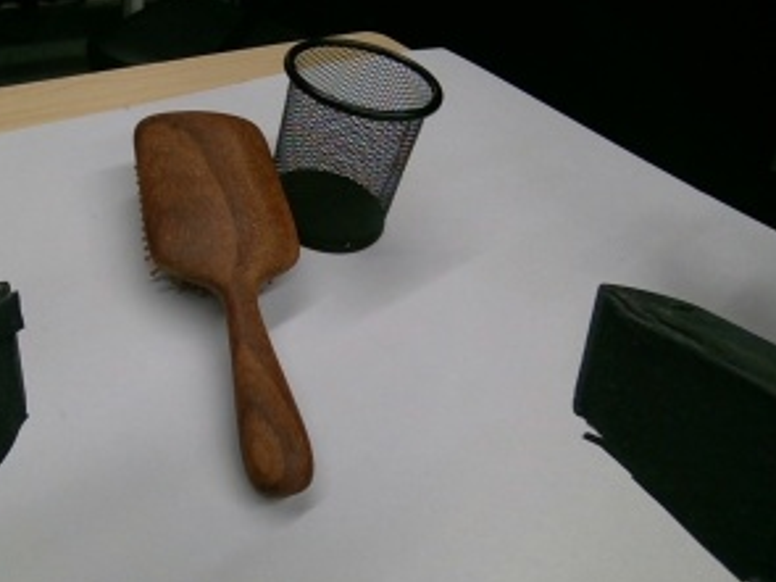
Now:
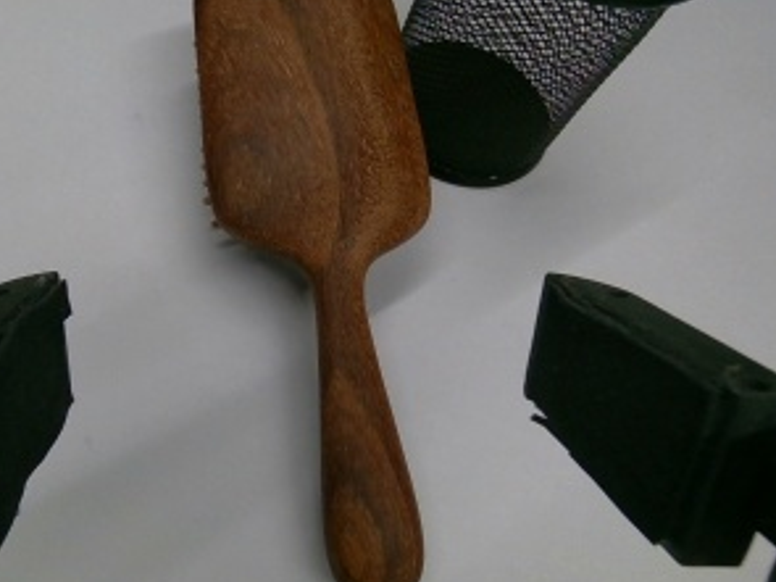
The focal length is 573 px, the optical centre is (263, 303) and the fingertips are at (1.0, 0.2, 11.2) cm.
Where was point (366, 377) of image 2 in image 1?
[263, 348]
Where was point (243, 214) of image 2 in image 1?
[171, 254]
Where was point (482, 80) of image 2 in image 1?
[328, 187]
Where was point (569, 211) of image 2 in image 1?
[404, 266]
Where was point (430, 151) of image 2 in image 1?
[298, 226]
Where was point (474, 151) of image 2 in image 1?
[331, 226]
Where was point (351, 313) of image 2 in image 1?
[249, 310]
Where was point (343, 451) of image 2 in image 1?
[249, 393]
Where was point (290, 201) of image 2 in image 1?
[203, 244]
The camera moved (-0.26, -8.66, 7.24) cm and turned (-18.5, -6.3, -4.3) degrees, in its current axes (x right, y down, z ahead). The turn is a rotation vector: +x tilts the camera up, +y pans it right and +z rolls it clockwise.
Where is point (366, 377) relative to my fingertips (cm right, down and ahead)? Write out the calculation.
Same point in image 1: (263, 348)
Lens distortion: small
With the camera's turn undone = (263, 348) rotated by (18.5, 6.3, 4.3) degrees = (331, 162)
Parallax in y = 162 − 377 = -215 px
Pixels from centre = 162 − 303 = -141 px
Depth = (focal length × move down − pixels from centre × move ahead) ÷ parallax = (573 × (-8.66) − (-141) × 7.24) ÷ (-215) = (-4962.18 − (-1020.84)) ÷ (-215) = -3941.34 ÷ (-215) = 18.3 cm
Right of the camera = (x − centre x) × depth ÷ focal length = (366 − 263) × 18.3 ÷ 573 = 3.3 cm
Down from the camera = (y − centre y) × depth ÷ focal length = (377 − 303) × 18.3 ÷ 573 = 2.4 cm
Offset = (right, down, depth) − fingertips = (3.3, 2.4, 18.3) − (1.0, 0.2, 11.2) = (2.3, 2.2, 7.1) cm
Would closing now pinch that exact spot? no
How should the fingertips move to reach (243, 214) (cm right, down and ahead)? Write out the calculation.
Same point in image 1: (171, 254)
Lens distortion: small
With the camera's turn undone = (171, 254) rotated by (18.5, 6.3, 4.3) degrees = (242, 52)
Parallax in y = 52 − 214 = -162 px
Pixels from centre = 52 − 303 = -251 px
Depth = (focal length × move down − pixels from centre × move ahead) ÷ parallax = (573 × (-8.66) − (-251) × 7.24) ÷ (-162) = (-4962.18 − (-1817.24)) ÷ (-162) = -3144.94 ÷ (-162) = 19.4 cm
Right of the camera = (x − centre x) × depth ÷ focal length = (243 − 263) × 19.4 ÷ 573 = -0.7 cm
Down from the camera = (y − centre y) × depth ÷ focal length = (214 − 303) × 19.4 ÷ 573 = -3.0 cm
Offset = (right, down, depth) − fingertips = (-0.7, -3.0, 19.4) − (1.0, 0.2, 11.2) = (-1.7, -3.2, 8.2) cm
Would closing now pinch that exact spot? no
